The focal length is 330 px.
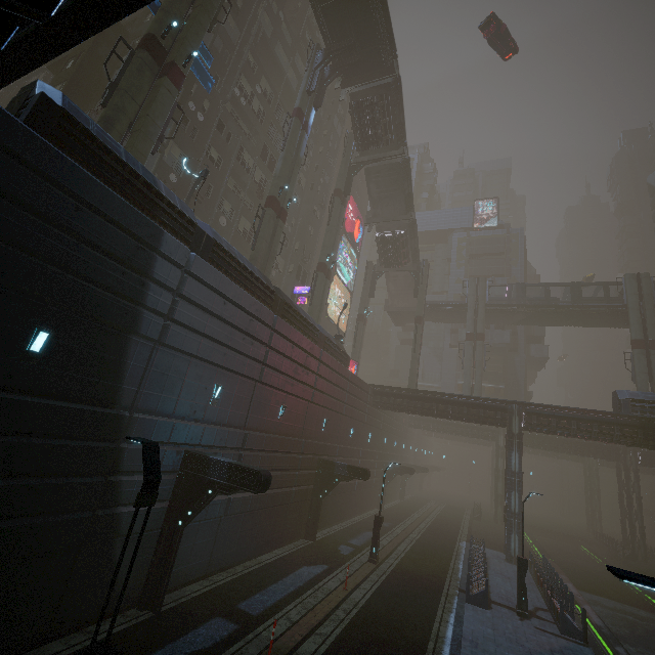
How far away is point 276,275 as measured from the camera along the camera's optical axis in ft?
121

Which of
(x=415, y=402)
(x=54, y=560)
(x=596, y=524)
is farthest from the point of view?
(x=596, y=524)

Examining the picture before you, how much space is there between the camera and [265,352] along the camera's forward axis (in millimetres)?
16766

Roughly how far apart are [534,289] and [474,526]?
168 feet

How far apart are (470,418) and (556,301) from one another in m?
23.1

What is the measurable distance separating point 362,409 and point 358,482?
668 centimetres

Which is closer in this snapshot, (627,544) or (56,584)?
(56,584)

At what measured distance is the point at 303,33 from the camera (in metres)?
40.0

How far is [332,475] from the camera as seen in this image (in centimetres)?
2166

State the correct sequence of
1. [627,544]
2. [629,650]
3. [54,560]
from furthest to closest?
[627,544] → [629,650] → [54,560]

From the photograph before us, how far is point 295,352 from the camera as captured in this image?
1919cm

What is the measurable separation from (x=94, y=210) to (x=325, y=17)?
28.8m

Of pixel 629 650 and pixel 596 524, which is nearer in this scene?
pixel 629 650

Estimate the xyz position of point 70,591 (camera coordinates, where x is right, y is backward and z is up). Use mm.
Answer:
(-7153, -9102, -7324)

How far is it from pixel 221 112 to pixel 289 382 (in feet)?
79.3

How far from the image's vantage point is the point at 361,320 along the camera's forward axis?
140 ft

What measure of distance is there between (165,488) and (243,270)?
31.2 feet

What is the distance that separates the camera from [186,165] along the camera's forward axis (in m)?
25.3

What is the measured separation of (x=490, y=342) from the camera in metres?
50.6

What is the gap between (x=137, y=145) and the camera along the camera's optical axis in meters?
14.7

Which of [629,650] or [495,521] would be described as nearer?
[629,650]

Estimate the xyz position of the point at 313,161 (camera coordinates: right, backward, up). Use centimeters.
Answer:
(-183, -4328, 2198)

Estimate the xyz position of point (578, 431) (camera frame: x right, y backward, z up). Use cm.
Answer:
(1989, -2592, -822)
